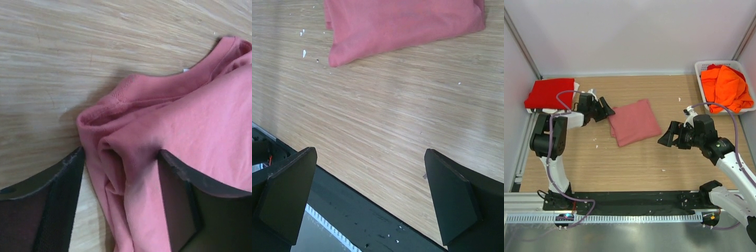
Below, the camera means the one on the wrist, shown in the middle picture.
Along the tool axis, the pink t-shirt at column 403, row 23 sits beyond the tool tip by 20 centimetres.
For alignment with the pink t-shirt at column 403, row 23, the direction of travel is right.
